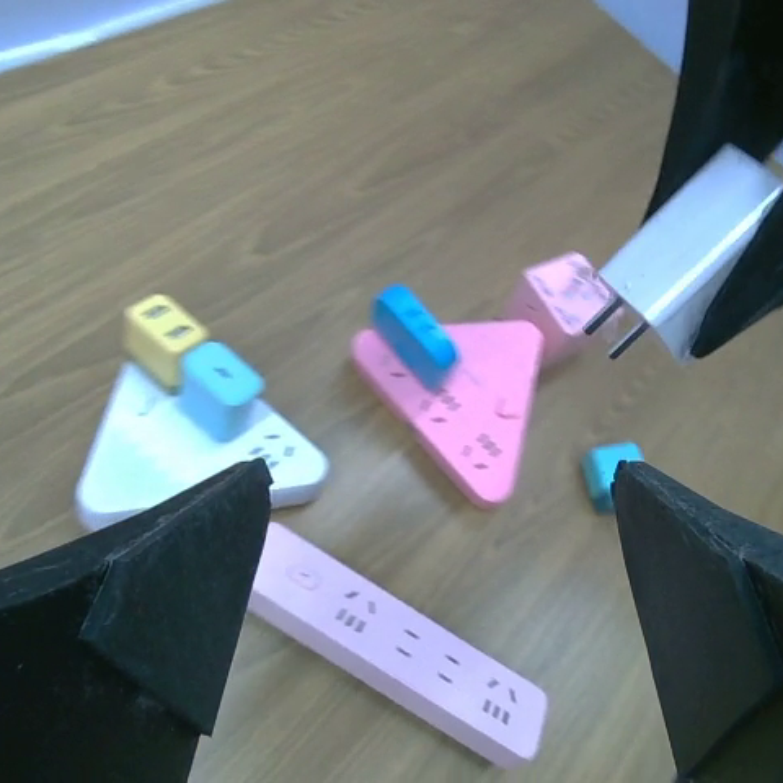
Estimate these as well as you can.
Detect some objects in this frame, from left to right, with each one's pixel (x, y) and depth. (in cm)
- white triangular block: [144, 451]; 35.6 cm
- yellow block: [159, 331]; 35.0 cm
- blue block: [217, 392]; 34.8 cm
- blue block: [416, 338]; 38.6 cm
- pink triangular block: [475, 428]; 43.2 cm
- pink cube: [558, 296]; 46.8 cm
- blue block: [599, 464]; 46.1 cm

